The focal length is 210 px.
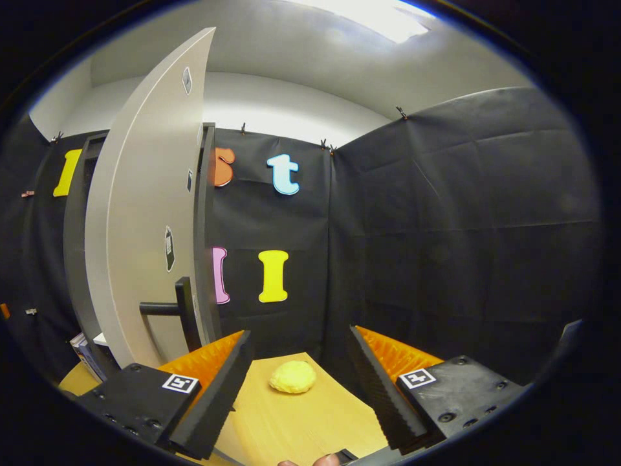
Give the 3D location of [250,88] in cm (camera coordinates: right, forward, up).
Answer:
(-38.2, 105.9, 114.2)

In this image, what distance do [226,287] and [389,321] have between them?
0.751 metres

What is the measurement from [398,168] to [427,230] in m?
0.310

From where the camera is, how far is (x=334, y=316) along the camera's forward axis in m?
1.067

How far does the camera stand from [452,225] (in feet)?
1.870

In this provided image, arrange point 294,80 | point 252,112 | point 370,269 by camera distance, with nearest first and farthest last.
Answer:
point 370,269
point 252,112
point 294,80

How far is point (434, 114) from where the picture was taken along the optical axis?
0.566 m

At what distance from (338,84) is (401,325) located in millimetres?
1967

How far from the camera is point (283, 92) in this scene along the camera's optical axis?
118.2 cm

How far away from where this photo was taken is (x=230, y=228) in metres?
0.903

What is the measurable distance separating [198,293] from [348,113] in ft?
5.773

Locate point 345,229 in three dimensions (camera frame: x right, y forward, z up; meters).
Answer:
(0.179, 1.041, 0.021)

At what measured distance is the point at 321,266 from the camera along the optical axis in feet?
3.699

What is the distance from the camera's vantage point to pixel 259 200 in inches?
38.27

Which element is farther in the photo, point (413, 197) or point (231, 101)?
point (231, 101)

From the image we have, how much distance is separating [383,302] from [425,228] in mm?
388

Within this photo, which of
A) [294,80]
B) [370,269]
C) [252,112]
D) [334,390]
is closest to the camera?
[334,390]

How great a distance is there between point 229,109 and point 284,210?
78.7 centimetres

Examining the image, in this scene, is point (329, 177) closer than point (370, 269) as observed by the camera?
No

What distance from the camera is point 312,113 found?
4.100ft

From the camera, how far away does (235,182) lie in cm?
91.0

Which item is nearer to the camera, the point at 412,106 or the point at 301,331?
the point at 301,331

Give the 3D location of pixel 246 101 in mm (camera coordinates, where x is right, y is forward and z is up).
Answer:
(-385, 1026, 952)
